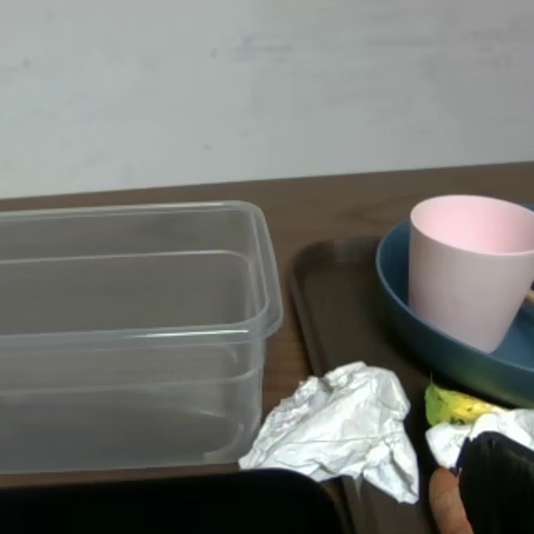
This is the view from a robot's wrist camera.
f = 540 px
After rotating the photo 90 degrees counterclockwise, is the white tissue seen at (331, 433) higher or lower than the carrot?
lower
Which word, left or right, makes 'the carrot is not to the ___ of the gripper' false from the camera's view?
right
